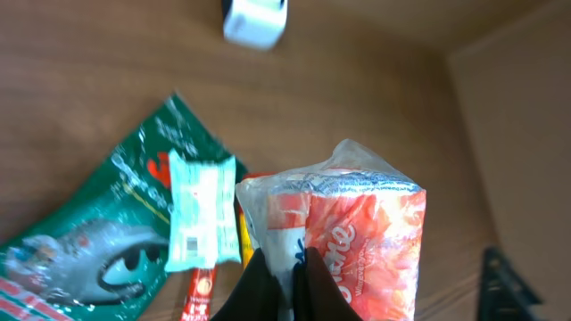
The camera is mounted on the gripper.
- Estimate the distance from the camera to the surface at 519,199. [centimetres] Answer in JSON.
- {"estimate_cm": 75.7}
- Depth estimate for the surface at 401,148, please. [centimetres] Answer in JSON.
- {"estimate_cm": 63.3}
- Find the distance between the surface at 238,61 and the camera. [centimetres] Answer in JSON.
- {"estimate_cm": 44.2}
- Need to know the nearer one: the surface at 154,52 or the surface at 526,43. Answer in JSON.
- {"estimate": "surface at 154,52"}
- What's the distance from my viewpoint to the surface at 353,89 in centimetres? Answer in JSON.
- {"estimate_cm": 59.0}
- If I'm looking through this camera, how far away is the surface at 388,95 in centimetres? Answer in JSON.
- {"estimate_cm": 65.9}
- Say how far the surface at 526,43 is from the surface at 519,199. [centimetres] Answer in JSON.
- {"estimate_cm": 41.7}
